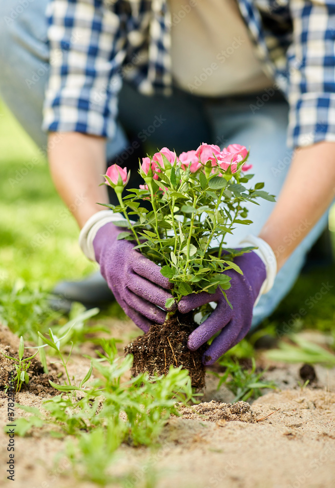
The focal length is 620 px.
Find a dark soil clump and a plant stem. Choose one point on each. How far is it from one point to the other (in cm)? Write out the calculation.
Dark soil clump: pixel (168, 350), depth ≈ 83.6 cm
Plant stem: pixel (126, 215), depth ≈ 81.2 cm
Gap across the image ≈ 19.0 cm
Depth gap = 83.6 − 81.2 = 2.4 cm
Straight-line distance = √(gap across the image² + depth gap²) = √(19.0² + 2.4²) = 19.2 cm
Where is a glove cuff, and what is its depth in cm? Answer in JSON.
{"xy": [265, 259], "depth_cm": 92.4}
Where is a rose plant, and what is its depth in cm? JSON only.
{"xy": [188, 213], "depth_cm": 84.5}
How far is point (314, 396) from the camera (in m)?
0.899
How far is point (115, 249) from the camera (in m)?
0.883
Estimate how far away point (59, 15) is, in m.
1.128
